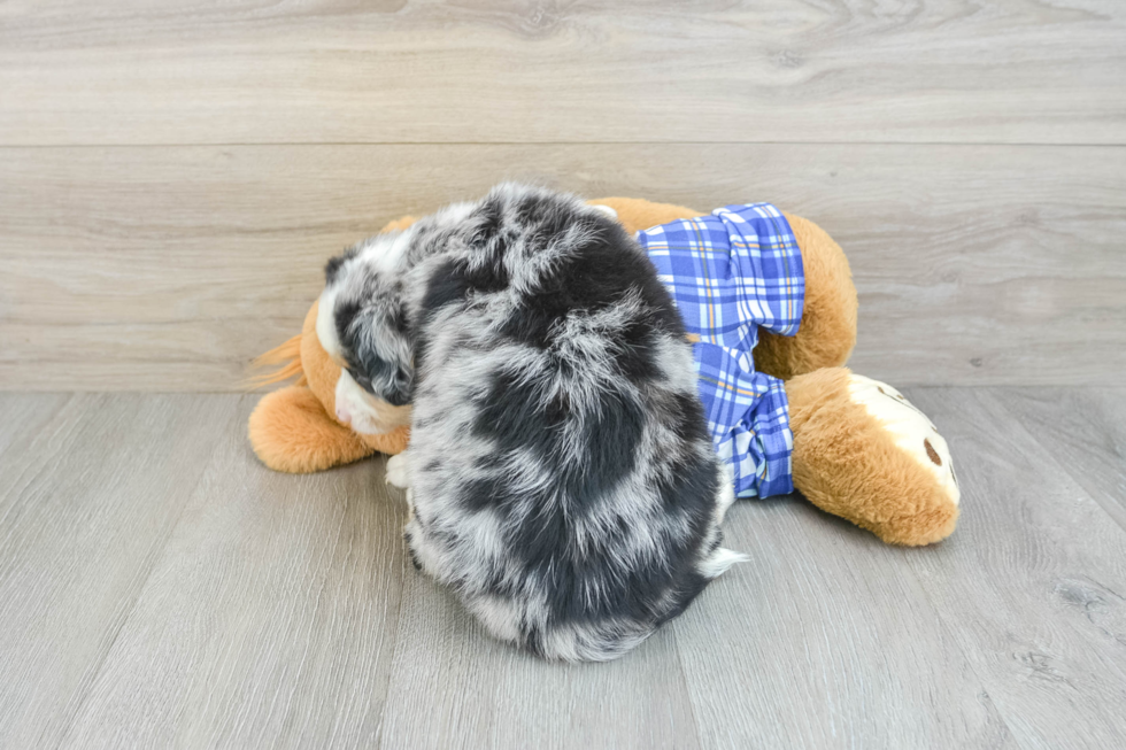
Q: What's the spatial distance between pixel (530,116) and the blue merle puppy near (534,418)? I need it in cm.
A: Straight line: 28.9 centimeters.
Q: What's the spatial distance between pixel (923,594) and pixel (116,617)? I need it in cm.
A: Straight line: 44.8 centimeters.
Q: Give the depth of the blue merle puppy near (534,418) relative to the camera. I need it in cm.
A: About 41.9 centimeters.
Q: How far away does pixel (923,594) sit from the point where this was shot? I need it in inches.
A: About 19.7 inches from the camera.
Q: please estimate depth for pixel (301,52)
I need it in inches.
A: 23.9 inches from the camera.
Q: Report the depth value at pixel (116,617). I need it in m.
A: 0.488 meters or so.
